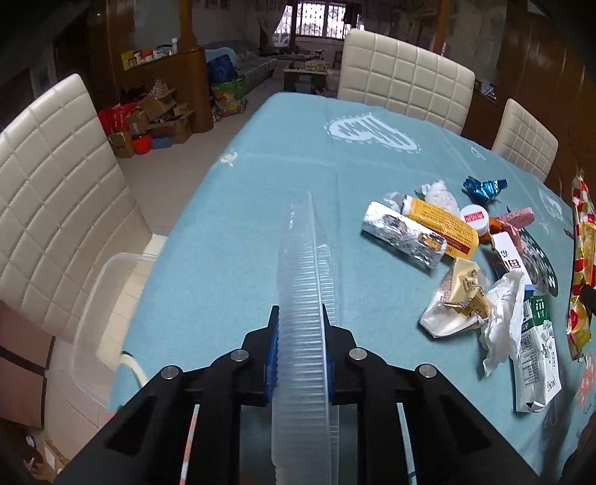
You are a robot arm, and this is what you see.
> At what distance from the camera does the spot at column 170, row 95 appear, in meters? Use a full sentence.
The spot at column 170, row 95 lies at roughly 1.428m from the camera.
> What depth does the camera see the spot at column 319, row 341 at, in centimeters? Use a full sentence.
The camera sees the spot at column 319, row 341 at a depth of 8.9cm.
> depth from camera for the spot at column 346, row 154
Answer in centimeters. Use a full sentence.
In this image, the depth of the spot at column 346, row 154 is roughly 27.5cm.
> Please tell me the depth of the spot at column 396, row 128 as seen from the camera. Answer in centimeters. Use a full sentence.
Looking through the camera, the spot at column 396, row 128 is about 35.7cm away.
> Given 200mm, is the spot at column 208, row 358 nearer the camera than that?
yes
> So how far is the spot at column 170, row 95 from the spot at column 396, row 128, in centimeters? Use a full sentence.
A string stretched from the spot at column 170, row 95 to the spot at column 396, row 128 would measure 206.5cm.
